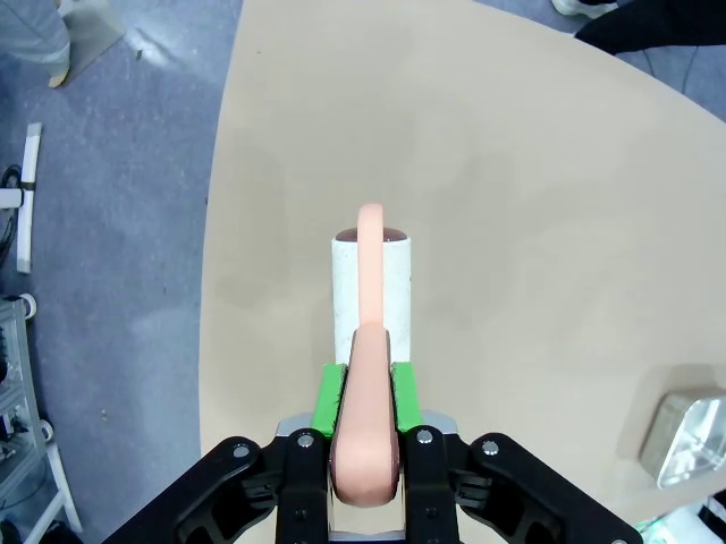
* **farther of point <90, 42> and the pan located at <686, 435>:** point <90, 42>
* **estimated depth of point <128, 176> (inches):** 40.9
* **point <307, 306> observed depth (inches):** 13.0
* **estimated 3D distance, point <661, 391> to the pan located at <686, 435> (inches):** 5.3
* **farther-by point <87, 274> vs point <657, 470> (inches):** 27.1
